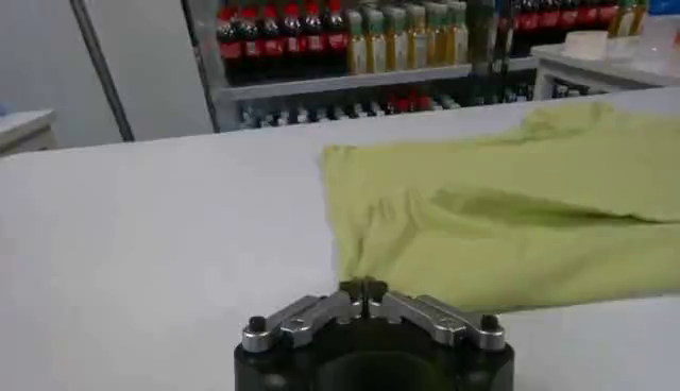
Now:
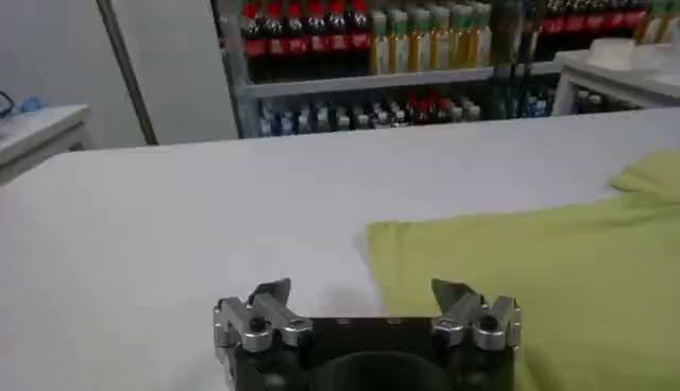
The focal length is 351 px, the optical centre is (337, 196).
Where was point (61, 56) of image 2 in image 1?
[37, 67]
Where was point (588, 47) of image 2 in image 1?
[563, 40]
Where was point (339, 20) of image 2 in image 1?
[315, 21]
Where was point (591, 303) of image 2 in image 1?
[544, 275]
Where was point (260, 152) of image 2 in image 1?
[221, 145]
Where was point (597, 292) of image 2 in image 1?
[552, 265]
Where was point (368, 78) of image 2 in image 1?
[347, 78]
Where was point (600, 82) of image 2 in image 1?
[577, 73]
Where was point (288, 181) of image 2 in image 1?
[245, 171]
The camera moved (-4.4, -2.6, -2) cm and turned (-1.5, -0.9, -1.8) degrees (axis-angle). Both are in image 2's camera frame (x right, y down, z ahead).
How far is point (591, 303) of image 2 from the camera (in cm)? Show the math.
Same point in image 1: (544, 275)
Lens distortion: small
Corrected for the turn = (544, 275) rotated by (1.5, 0.9, 1.8) degrees = (548, 273)
Parallax in x = 548 − 591 = -43 px
Pixels from centre = 548 − 337 = 211 px
Depth = (focal length × move right − pixels from centre × move ahead) / parallax = (351 × (-4.4) − 211 × (-2)) / (-43) = (-1544.4 − (-422)) / (-43) = -1122.4 / (-43) = 26.1 cm
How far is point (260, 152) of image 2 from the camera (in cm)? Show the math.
Same point in image 1: (221, 145)
Lens distortion: small
Corrected for the turn = (221, 145) rotated by (1.5, 0.9, 1.8) degrees = (228, 132)
Parallax in x = 228 − 260 = -32 px
Pixels from centre = 228 − 337 = -109 px
Depth = (focal length × move right − pixels from centre × move ahead) / parallax = (351 × (-4.4) − (-109) × (-2)) / (-32) = (-1544.4 − 218) / (-32) = -1762.4 / (-32) = 55.1 cm
